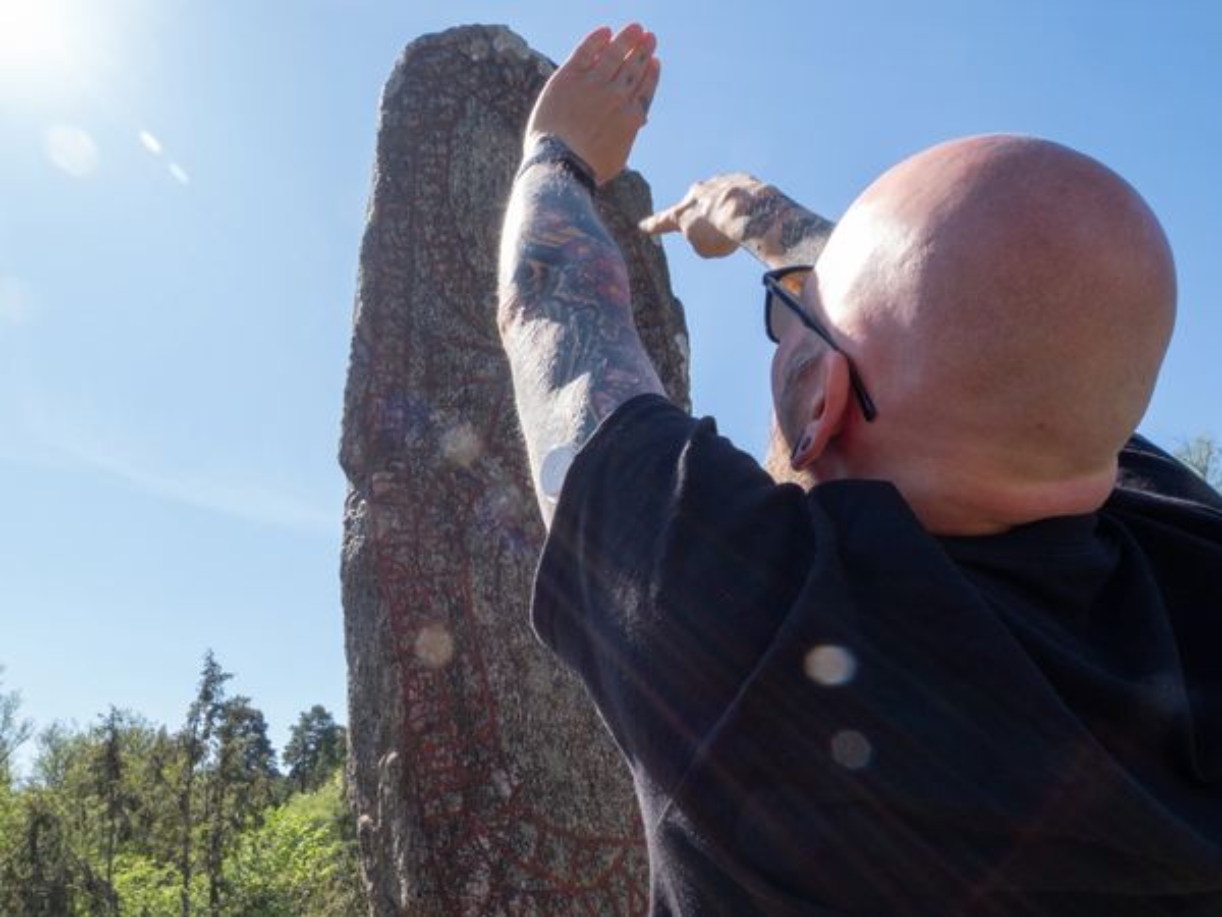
### How far from the camera would you say the spot at <880, 634> is?
(a) 75 cm
(b) 38 cm
(c) 298 cm
(d) 150 cm
a

### Let me check the distance from the black-framed glasses at <791, 304> to the spot at <848, 418>.
(a) 8 cm
(b) 6 cm
a

### Check whether the distance from the camera to the spot at <848, 418> exceeds 65 cm.
(a) No
(b) Yes
b

### Depth of the black-framed glasses at <791, 304> from the viewer?
(a) 172 cm
(b) 90 cm
b

### Say the depth of the spot at <1070, 290>.
(a) 132 cm
(b) 80 cm
(c) 217 cm
(d) 356 cm
b

### Tell me the distance between the camera and the spot at <939, 239>.
(a) 260 cm
(b) 81 cm
(c) 146 cm
b

